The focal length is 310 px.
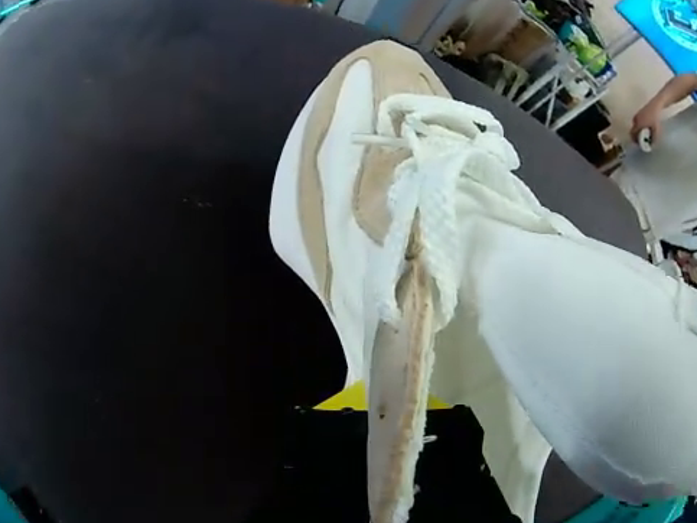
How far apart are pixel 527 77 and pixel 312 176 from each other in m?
2.069

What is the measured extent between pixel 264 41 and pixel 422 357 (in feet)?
1.199

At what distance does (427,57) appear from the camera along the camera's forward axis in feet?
1.209

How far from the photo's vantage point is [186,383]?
0.540 ft

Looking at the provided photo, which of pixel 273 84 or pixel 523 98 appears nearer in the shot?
pixel 273 84

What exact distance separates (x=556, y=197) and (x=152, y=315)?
490 millimetres

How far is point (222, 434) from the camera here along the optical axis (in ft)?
0.530

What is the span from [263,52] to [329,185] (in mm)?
265

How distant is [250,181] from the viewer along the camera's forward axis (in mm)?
221

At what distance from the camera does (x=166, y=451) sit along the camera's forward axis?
14.4cm

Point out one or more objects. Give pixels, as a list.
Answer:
- shoe (576, 324)

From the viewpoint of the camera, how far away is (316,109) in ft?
0.408

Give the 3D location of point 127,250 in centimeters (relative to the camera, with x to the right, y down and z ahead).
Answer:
(-15.8, -0.7, 17.5)

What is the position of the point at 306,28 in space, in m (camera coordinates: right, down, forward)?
(-0.064, -0.297, 0.306)

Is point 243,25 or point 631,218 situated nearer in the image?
point 243,25

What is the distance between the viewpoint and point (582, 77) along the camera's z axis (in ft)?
4.001

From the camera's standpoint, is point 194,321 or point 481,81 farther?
point 481,81

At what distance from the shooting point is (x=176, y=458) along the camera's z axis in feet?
0.474
